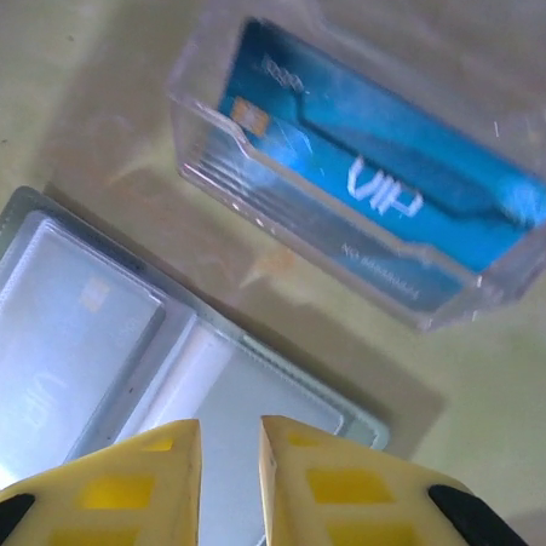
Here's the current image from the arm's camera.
Question: Does the blue credit card at (394,164) appear to the left or to the right of the grey-green bifold card holder at (68,349) in the frame?
Options: left | right
Answer: right

Question: Judging by the image, which way, down or up, should the grey-green bifold card holder at (68,349) go to reach the blue credit card at (394,164)?
Options: down | up
Answer: up

Question: If the gripper travels 4 centimetres the way it's pointing, do its fingertips pass the point level with the blue credit card at (394,164)?
Options: No | Yes
Answer: No

